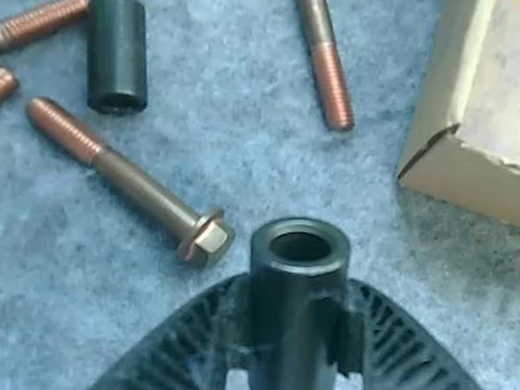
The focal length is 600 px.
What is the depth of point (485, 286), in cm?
19.7
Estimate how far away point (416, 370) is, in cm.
9.6
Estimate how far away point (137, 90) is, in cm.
18.5
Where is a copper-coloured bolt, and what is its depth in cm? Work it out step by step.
Location: (206, 237)
Edges: (37, 129), (224, 250)
Size in pixels = sqrt((224 - 37)^2 + (250 - 129)^2) = 223 px
Actual size: about 7.1 cm
Depth = focal length * actual size / size in pixels = 600 * 7.1 / 223 = 19.1 cm
